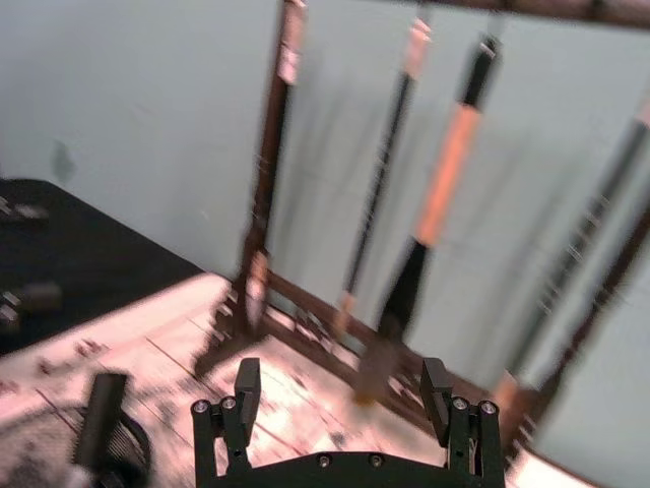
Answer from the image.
### Who's closer to the camera, the point at (136, 20) or the point at (469, 378)?
point at (469, 378)

### Depth estimate for the point at (165, 203), please. [m] Just the number.
0.567

### What is the depth value of the point at (226, 26)? [m] Just the number.
0.440

### Is it the point at (571, 346) or the point at (383, 332) that's closer to the camera?
point at (571, 346)

